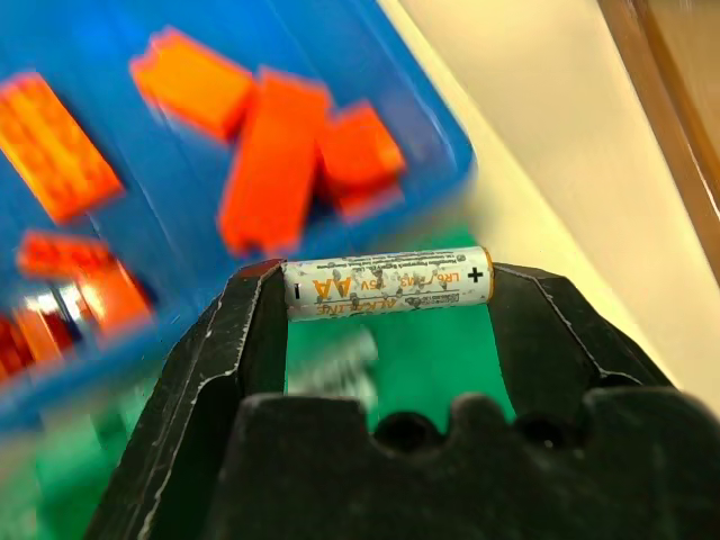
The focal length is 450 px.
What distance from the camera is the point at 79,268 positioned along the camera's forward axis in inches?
6.75

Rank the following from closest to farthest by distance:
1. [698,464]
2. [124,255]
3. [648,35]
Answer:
[698,464], [124,255], [648,35]

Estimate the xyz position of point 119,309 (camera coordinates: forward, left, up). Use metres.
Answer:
(0.169, 0.090, -0.016)

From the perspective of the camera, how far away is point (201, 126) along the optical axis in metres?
0.20

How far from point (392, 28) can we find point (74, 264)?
15.9 centimetres

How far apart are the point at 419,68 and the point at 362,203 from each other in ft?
0.20

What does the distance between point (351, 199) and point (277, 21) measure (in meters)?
0.11

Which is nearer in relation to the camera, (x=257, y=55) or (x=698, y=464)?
(x=698, y=464)

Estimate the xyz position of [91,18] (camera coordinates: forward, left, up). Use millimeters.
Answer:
(202, 121, 116)

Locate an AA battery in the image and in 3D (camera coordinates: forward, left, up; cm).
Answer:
[388, 286], at (9.7, -0.7, -0.4)

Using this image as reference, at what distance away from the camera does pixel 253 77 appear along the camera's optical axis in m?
0.20

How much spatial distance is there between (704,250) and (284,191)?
21.2 cm

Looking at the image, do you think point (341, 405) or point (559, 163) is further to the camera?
point (559, 163)

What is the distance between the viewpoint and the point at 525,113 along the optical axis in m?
0.23

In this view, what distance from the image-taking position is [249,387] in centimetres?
6.5

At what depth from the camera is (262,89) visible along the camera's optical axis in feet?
0.62

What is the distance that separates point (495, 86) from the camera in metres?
0.23

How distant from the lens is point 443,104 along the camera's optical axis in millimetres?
180
